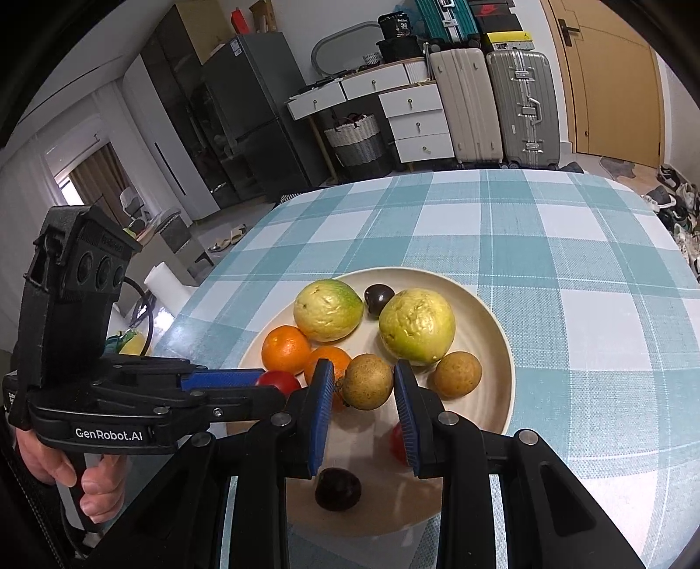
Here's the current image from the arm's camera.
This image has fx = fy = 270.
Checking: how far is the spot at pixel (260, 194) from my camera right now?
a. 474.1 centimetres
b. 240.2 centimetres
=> b. 240.2 centimetres
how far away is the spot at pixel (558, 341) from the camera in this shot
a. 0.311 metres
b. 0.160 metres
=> b. 0.160 metres
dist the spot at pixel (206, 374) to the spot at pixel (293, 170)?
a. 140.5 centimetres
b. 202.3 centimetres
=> b. 202.3 centimetres
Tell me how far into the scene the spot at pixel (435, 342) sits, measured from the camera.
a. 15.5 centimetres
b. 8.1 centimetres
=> a. 15.5 centimetres
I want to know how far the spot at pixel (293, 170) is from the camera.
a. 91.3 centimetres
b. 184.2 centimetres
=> b. 184.2 centimetres
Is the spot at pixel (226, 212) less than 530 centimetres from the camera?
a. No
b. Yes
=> b. Yes
